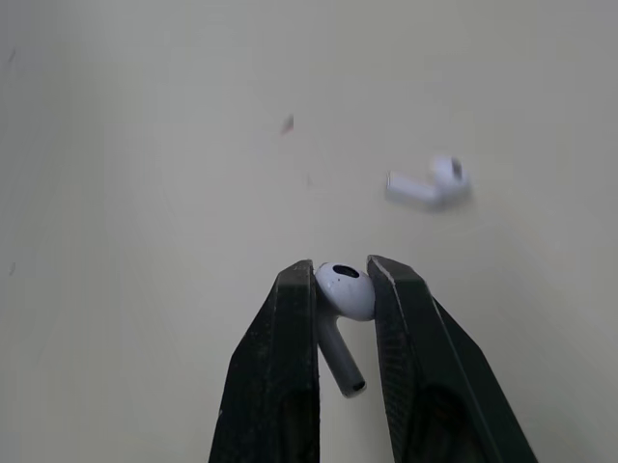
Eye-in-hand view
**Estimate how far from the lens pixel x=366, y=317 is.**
Roughly 0.090 m from the viewpoint.

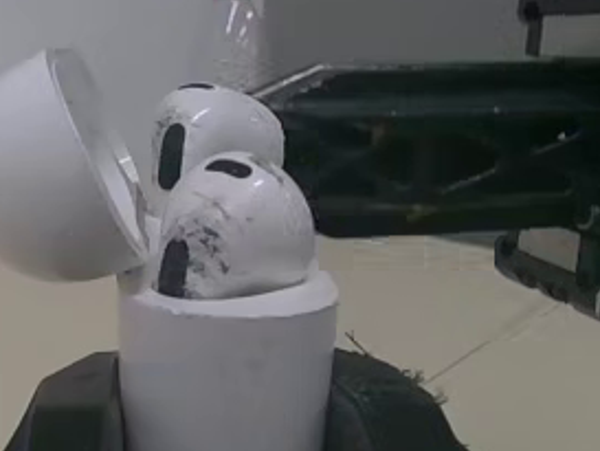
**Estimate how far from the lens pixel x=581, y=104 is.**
Roughly 0.133 m from the viewpoint.

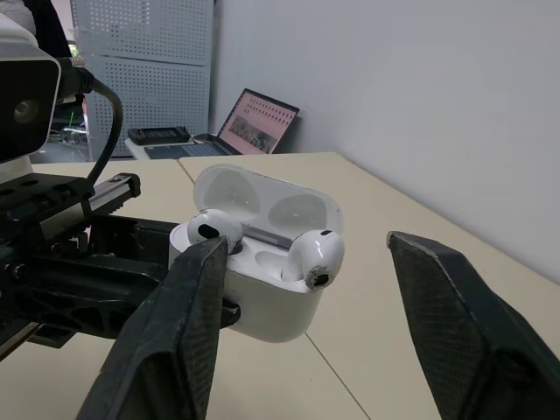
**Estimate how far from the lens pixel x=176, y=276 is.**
Roughly 0.074 m from the viewpoint.

